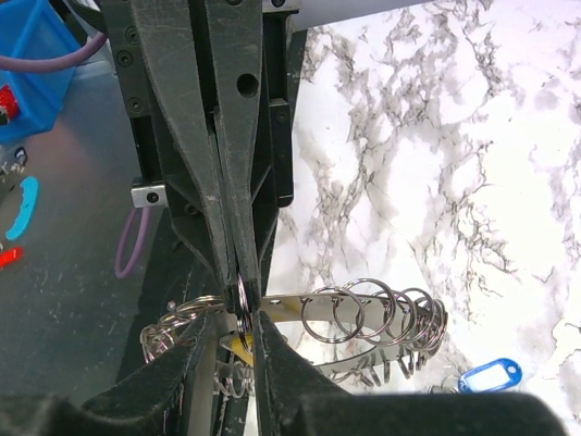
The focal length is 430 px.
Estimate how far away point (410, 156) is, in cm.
46.0
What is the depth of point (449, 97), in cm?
47.6
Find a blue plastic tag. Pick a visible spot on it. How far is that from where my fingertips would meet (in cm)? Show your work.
Where the fingertips would meet: pixel (233, 319), depth ≈ 14.9 cm
Blue plastic tag: pixel (501, 374), depth ≈ 33.7 cm
Forward = object depth - fingertip depth = 33.7 - 14.9 = 18.8 cm
Right of the fingertips ≈ 20.5 cm
Down from the fingertips ≈ 6.9 cm
Total distance = sqrt(forward^2 + right^2 + down^2) = sqrt(18.8^2 + 20.5^2 + 6.9^2) = 28.7 cm
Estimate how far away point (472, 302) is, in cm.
37.1
